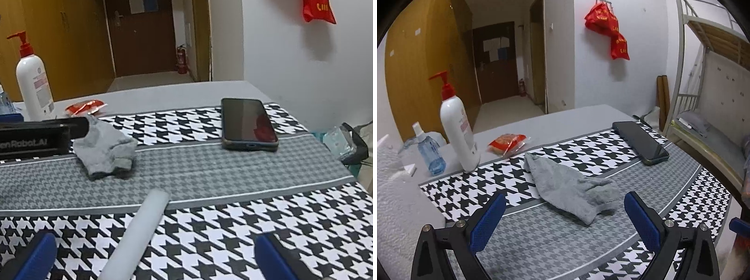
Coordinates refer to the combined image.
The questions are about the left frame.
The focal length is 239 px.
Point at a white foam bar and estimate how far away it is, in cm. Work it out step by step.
Pixel: (137, 242)
Edge pixels: (123, 234), (147, 246)
Apparent span = sqrt((147 - 123)^2 + (246 - 234)^2) = 27 px
Physical span: about 2.2 cm
Distance = focal length * physical span / apparent span = 239 * 2.2 / 27 = 19.5 cm
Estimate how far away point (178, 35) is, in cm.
342.5
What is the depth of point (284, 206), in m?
0.207
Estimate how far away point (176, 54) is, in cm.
353.4
